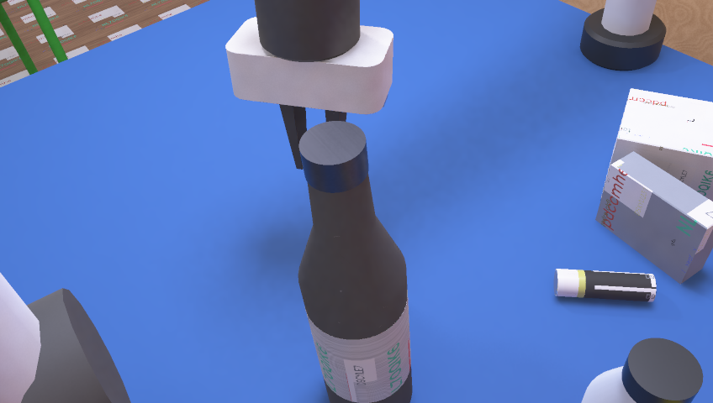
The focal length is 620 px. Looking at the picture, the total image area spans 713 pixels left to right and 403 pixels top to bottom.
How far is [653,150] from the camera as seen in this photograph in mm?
486

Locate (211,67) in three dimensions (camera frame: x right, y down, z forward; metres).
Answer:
(-0.176, -0.162, 0.749)

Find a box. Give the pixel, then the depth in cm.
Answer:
(657, 216), 46.5 cm

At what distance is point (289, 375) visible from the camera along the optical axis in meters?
0.45

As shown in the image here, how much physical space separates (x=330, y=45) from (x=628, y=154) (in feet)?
0.89

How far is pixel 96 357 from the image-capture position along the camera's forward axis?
30.0 centimetres

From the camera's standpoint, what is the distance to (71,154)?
655 mm

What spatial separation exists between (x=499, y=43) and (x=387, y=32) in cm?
35.9

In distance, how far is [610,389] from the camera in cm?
29.0

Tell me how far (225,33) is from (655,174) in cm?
55.4

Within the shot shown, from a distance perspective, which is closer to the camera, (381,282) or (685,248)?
(381,282)

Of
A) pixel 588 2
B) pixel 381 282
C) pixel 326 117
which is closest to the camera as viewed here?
pixel 381 282

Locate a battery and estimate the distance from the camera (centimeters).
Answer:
(604, 285), 46.1 centimeters

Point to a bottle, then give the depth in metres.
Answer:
(352, 274), 0.309 metres

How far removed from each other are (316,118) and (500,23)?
27.3 cm

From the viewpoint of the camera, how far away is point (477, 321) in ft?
1.54

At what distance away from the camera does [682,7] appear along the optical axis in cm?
82.4

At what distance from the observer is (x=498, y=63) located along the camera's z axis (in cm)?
70.2

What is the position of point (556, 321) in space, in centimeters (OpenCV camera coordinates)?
(15.0, 9.1, 46.4)

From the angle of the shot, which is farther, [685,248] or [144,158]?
[144,158]
